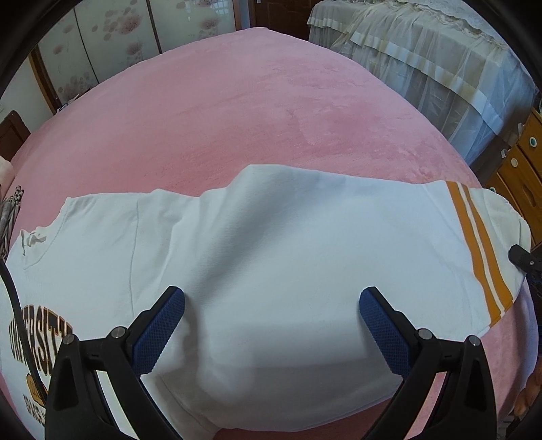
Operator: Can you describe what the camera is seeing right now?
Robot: A white garment is spread out on a pink surface, with two dark gripper jaws reaching in from the bottom of the view. Another dark gripper is at the right edge, by the end of a sleeve. Wooden furniture and pale, frilly fabric can be seen in the background.
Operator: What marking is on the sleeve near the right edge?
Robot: It has orange-yellow stripes running across it near the end.
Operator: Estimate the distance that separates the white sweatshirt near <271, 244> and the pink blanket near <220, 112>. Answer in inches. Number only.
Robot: 7.8
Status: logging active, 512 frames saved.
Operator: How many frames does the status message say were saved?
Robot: 512 frames
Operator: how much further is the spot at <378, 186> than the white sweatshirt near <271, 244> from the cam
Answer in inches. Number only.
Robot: 0.8
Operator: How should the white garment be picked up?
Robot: Pinch a fold gently and lift slowly.
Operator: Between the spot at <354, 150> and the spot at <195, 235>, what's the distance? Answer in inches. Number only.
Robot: 6.4
